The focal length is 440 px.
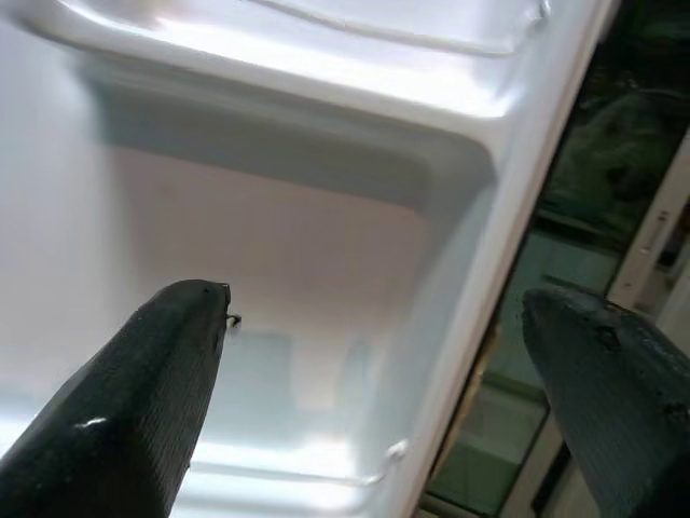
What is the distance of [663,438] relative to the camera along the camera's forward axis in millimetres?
62

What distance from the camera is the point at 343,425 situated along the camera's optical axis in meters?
0.291

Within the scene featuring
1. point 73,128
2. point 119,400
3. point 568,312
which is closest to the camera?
point 119,400

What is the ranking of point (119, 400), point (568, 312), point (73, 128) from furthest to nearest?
point (73, 128), point (568, 312), point (119, 400)

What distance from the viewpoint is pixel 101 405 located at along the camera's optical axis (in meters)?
0.057

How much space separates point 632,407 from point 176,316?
0.074 metres

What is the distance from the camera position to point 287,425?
0.291 meters

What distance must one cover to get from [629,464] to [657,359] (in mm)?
17

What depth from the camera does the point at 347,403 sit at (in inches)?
11.28

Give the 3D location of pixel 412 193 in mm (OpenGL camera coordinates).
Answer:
(34, 31, -224)

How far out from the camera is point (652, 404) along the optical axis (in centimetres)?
6.2

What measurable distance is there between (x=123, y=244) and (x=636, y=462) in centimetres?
25.4

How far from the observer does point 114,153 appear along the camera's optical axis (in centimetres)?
23.0

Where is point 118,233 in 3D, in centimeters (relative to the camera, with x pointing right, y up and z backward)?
(-12.9, 1.1, -24.7)

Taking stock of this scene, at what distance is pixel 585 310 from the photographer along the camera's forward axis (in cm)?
8.0

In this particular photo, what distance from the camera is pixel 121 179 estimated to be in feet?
0.773

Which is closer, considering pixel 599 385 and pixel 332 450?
pixel 599 385

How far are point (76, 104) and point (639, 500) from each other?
0.861ft

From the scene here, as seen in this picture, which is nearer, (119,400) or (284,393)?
(119,400)

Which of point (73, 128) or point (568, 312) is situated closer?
point (568, 312)

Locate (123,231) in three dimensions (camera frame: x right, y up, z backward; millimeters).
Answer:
(-126, 13, -247)

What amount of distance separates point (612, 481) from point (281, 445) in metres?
0.252
